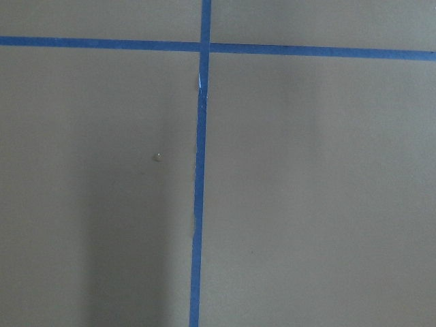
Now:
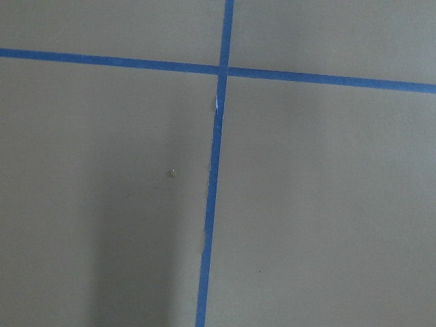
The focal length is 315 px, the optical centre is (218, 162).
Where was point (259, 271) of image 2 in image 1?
[251, 252]
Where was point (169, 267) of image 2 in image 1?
[160, 253]
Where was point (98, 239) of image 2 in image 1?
[86, 229]
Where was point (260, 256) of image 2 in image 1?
[252, 237]
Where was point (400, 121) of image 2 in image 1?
[391, 91]
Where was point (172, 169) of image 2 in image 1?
[157, 154]
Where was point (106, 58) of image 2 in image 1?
[81, 40]
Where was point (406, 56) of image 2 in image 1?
[396, 22]
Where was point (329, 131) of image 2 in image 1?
[318, 105]
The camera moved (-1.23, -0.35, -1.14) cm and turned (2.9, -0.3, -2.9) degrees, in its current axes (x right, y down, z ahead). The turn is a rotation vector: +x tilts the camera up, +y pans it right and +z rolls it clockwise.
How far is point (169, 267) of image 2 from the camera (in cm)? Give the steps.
In image 1: (160, 253)
Lens distortion: small
Corrected for the turn = (160, 253) rotated by (-2.9, 0.3, 2.9) degrees = (156, 267)
Shift in x = 156 - 169 = -13 px
Pixels from centre = 156 - 218 = -62 px
Depth = (focal length * move right - pixels from centre * move ahead) / shift = (315 * (-1.23) - (-62) * (-1.14)) / (-13) = (-387.45 - 70.68) / (-13) = -458.13 / (-13) = 35.2 cm
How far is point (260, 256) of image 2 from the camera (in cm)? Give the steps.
In image 1: (252, 237)
Lens distortion: small
Corrected for the turn = (252, 237) rotated by (-2.9, 0.3, 2.9) degrees = (250, 256)
Shift in x = 250 - 260 = -10 px
Pixels from centre = 250 - 218 = 32 px
Depth = (focal length * move right - pixels from centre * move ahead) / shift = (315 * (-1.23) - 32 * (-1.14)) / (-10) = (-387.45 - (-36.48)) / (-10) = -350.97 / (-10) = 35.1 cm
